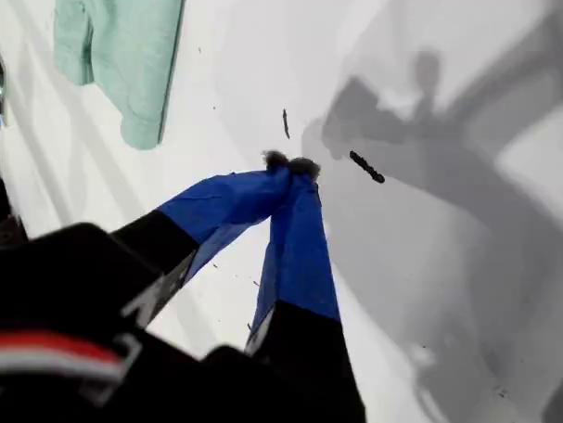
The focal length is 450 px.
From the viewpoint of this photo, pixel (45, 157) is 58.2 cm away.
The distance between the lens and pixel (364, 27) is 16.0 cm.
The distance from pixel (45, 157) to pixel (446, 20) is 56.5 cm.
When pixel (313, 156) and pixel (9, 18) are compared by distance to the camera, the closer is pixel (313, 156).
